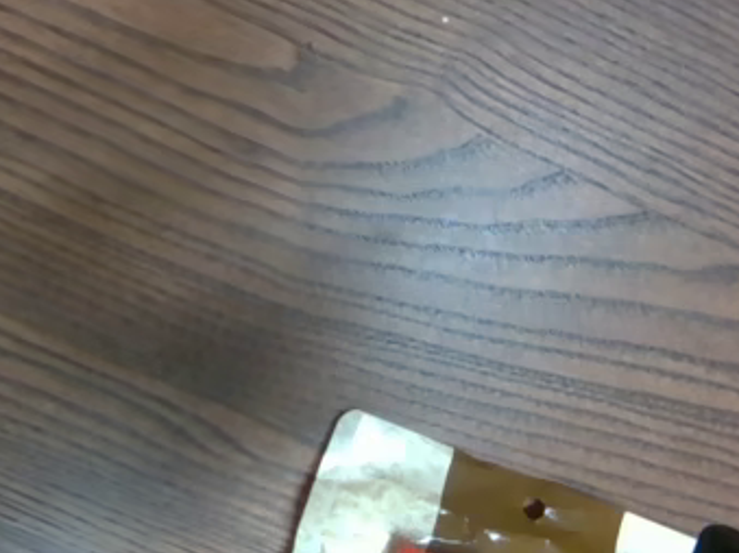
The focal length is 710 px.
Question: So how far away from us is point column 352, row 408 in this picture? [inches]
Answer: 9.8 in, roughly.

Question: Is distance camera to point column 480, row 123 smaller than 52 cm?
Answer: Yes.

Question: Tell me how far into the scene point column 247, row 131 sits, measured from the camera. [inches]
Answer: Approximately 9.3 in.

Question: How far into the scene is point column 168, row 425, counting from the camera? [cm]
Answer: I'd say 24.1 cm.

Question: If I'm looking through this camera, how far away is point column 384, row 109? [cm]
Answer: 24.2 cm.

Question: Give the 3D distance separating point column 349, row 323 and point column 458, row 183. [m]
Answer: Somewhere around 0.060 m.

